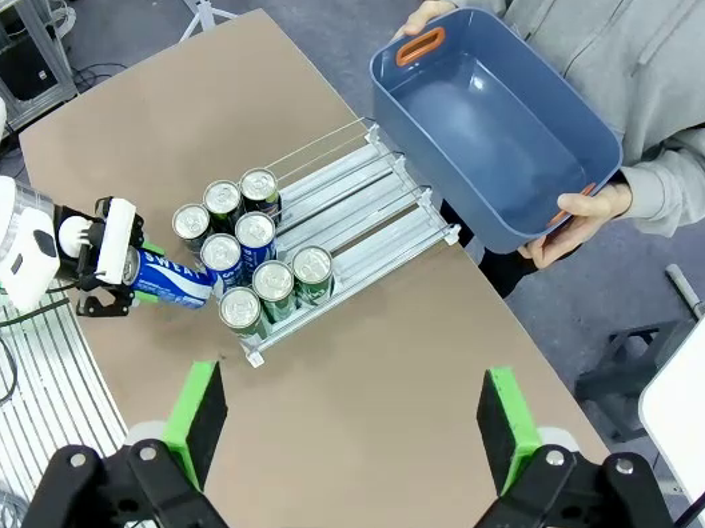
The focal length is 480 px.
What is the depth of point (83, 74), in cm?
194.5
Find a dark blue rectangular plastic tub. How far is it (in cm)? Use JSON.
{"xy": [494, 127], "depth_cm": 60.4}
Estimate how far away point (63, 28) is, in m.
2.012
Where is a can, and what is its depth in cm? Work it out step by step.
Position in the image: (274, 278)
Edges: (259, 298), (293, 281)
Apparent size = √((293 - 259)² + (298 - 281)²) = 38 px
Real size ≈ 4.6 cm
Depth = focal length · real size / apparent size = 480 · 4.6 / 38 = 58.1 cm
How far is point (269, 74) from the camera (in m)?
0.885
